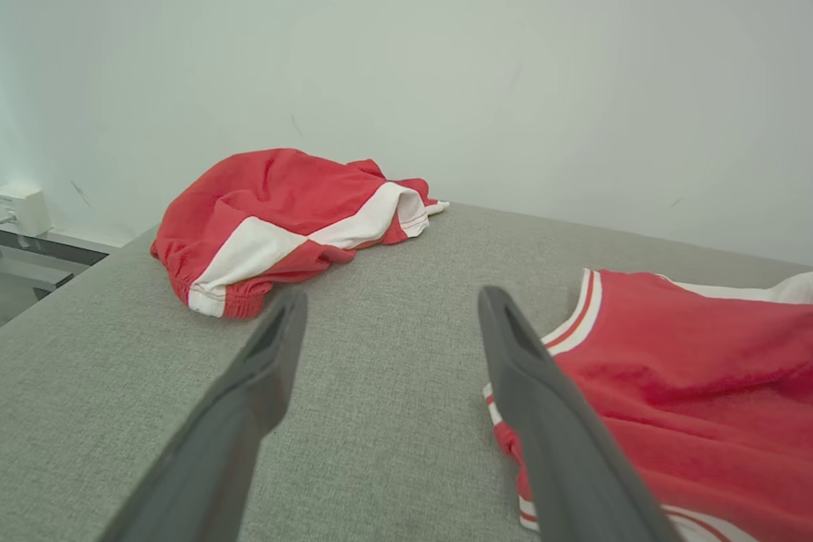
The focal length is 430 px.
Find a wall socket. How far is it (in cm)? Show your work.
Position in the image: (22, 204)
Opposite edges: (13, 184), (31, 235)
Apparent span = √((31 - 13)² + (235 - 184)²) = 54 px
Physical span ≈ 10.4 cm
Distance = focal length × physical span / apparent span = 430 × 10.4 / 54 = 82.8 cm
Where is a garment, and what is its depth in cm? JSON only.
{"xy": [749, 411], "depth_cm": 22.5}
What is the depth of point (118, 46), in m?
0.670
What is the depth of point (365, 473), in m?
0.208
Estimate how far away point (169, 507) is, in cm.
5.9
